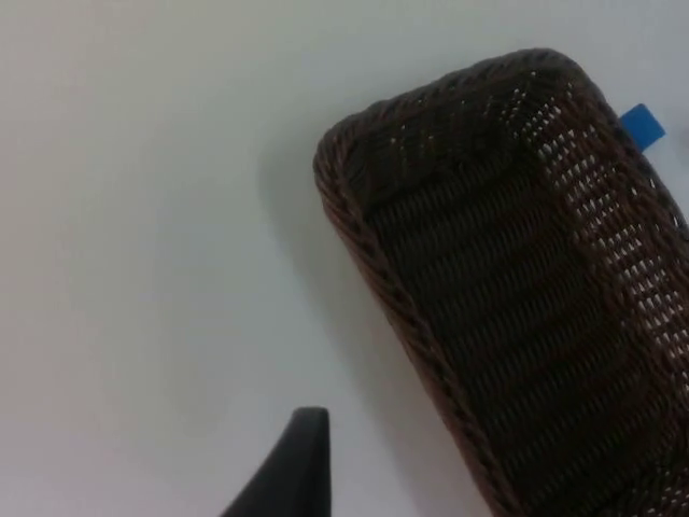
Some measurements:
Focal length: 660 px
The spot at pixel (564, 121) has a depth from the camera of 16.4 in.
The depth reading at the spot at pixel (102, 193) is 14.7 in.
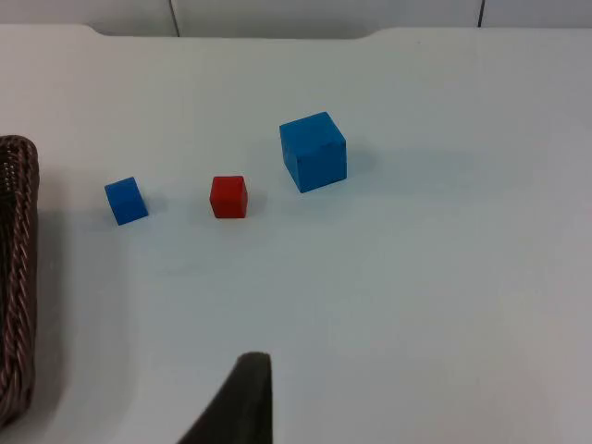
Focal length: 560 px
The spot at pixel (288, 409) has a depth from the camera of 15.9 in.
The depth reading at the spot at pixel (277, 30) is 29.9 in.
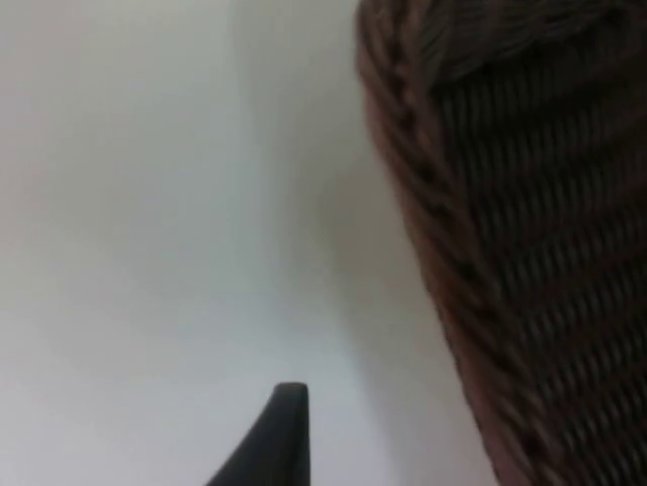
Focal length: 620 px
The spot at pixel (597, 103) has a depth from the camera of 9.6 in.
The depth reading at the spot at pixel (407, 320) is 9.1 in.
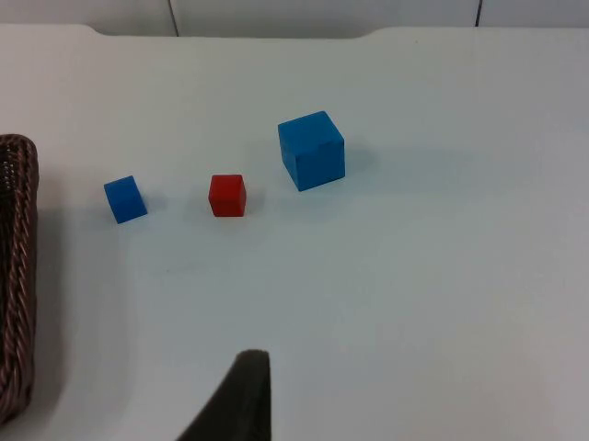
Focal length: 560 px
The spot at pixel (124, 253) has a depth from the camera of 20.2 in.
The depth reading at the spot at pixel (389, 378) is 16.2 in.
